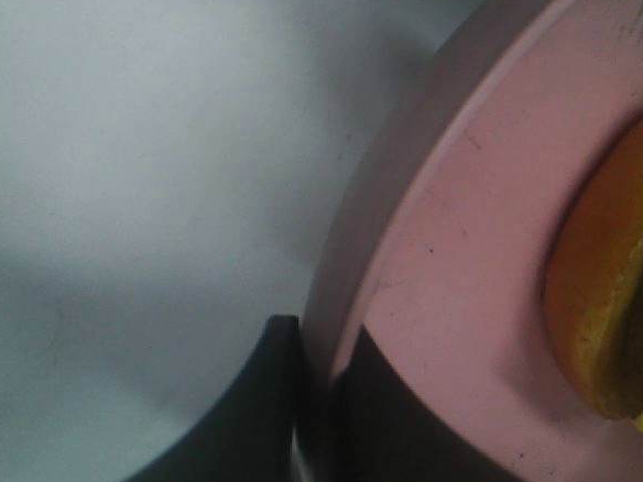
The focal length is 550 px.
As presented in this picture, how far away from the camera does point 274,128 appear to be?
229mm

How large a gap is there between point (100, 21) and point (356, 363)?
15.0 cm

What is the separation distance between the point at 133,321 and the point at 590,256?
0.558 ft

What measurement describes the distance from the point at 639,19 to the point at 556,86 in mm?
23

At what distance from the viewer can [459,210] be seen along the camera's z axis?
12.4 centimetres

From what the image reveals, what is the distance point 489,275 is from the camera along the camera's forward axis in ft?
0.45

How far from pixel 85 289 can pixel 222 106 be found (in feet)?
0.29

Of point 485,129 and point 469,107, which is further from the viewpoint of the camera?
point 485,129

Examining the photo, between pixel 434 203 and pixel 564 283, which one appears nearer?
pixel 434 203

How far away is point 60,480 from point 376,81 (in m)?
0.22

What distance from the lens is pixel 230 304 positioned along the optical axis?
0.816 ft

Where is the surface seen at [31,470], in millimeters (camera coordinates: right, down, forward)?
(-116, 92, 225)

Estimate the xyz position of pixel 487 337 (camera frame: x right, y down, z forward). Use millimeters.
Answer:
(42, 24, 143)

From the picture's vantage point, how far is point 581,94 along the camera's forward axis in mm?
125

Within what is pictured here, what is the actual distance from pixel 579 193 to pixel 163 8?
147 mm

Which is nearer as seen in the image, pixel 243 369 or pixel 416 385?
pixel 243 369

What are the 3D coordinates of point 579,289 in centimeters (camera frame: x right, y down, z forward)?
(6.4, 1.2, 13.9)

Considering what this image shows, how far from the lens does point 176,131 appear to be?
8.14 inches

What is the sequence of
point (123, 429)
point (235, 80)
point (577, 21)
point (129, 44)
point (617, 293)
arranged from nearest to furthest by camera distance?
1. point (577, 21)
2. point (617, 293)
3. point (129, 44)
4. point (235, 80)
5. point (123, 429)

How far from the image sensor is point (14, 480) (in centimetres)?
22.3

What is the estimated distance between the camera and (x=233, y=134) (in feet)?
0.72

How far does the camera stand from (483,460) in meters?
0.07

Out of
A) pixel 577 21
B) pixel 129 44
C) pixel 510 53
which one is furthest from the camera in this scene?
pixel 129 44
